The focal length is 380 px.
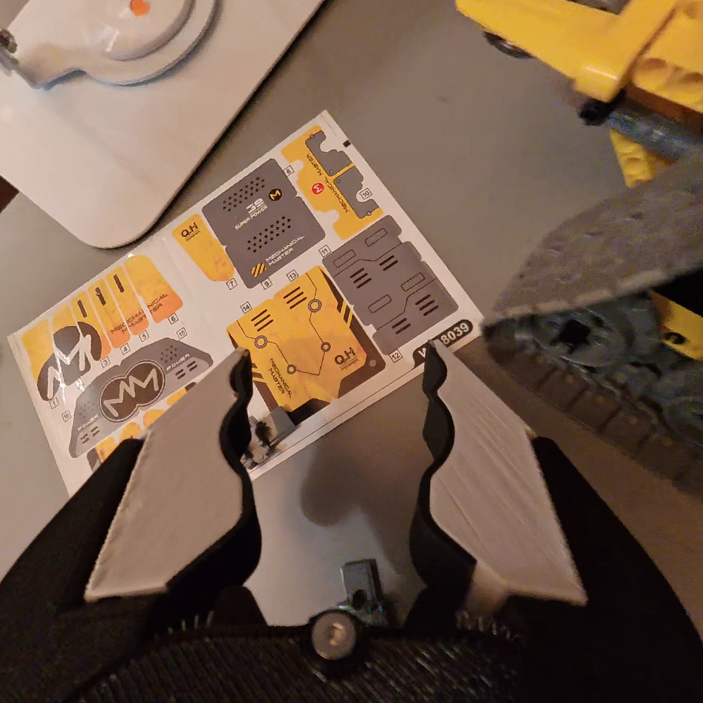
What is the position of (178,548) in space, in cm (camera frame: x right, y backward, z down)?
(-3.1, -6.3, 3.5)

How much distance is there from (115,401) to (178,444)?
10.8 centimetres

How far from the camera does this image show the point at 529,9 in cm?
9.6

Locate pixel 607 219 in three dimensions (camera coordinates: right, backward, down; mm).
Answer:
(56, -90, -28)

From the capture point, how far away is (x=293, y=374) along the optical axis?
6.31 inches

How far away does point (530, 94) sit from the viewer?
17.5cm

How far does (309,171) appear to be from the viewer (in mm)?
185

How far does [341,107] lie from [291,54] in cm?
4.2

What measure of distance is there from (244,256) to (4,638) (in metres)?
0.154

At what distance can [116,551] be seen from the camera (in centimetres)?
6.2

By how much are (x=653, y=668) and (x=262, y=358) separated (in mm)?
146

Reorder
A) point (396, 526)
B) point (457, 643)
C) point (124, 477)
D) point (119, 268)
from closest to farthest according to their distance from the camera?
point (457, 643)
point (124, 477)
point (396, 526)
point (119, 268)

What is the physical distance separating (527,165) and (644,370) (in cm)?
9.9

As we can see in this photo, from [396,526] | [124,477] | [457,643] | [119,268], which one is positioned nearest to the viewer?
[457,643]

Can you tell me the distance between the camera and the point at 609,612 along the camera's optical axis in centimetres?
5.6

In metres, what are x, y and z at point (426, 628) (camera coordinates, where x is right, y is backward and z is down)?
(0.011, -0.052, 0.041)

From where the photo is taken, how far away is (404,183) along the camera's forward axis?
0.574 feet

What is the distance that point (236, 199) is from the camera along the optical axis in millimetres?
187

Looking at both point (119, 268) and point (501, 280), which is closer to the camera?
point (501, 280)

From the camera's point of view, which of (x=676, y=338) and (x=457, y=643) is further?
(x=676, y=338)

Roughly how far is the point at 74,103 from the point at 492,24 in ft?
0.727

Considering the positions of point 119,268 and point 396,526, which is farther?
point 119,268

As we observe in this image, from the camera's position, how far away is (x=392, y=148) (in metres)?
0.180
